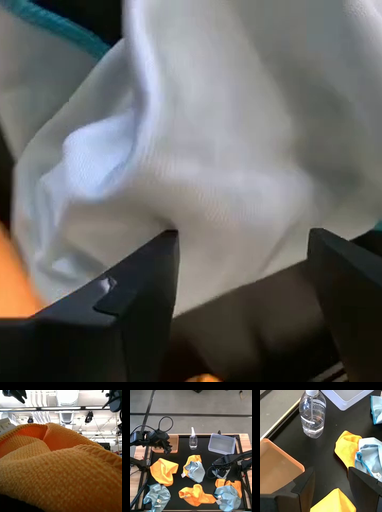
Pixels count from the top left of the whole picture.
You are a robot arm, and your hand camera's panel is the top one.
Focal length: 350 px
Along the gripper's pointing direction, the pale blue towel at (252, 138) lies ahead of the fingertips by 2 centimetres.
